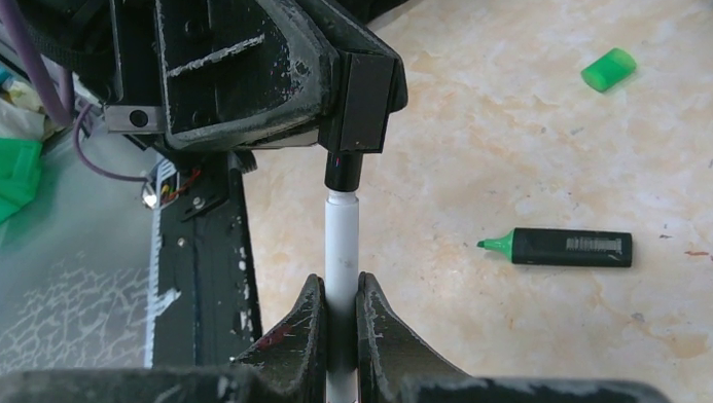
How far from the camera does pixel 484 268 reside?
32.7 cm

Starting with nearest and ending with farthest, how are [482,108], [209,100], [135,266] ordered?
[209,100] → [482,108] → [135,266]

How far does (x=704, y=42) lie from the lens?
343 mm

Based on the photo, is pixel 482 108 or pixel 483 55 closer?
pixel 482 108

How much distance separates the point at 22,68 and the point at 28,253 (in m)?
0.316

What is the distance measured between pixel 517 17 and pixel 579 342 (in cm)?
33.0

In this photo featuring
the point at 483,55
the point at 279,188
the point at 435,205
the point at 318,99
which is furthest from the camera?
the point at 279,188

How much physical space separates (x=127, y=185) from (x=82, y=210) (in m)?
0.089

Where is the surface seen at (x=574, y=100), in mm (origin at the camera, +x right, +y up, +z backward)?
(180, 84, -369)

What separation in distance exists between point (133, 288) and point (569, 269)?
1.483ft

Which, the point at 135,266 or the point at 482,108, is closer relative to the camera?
the point at 482,108

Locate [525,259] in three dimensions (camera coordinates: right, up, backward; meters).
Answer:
(0.116, -0.040, -0.303)

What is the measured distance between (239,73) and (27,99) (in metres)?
0.908

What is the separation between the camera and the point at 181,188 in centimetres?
55.7

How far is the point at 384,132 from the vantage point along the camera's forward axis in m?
0.105

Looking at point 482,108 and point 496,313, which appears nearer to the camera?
point 496,313

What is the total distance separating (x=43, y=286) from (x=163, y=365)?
304mm

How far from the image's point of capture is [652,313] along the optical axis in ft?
0.859

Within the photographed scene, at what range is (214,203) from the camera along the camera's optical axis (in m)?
0.510

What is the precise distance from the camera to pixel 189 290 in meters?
0.455

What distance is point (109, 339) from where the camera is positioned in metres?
0.474

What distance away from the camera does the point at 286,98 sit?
0.362 ft

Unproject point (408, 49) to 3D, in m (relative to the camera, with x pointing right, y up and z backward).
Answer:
(0.059, 0.170, -0.508)
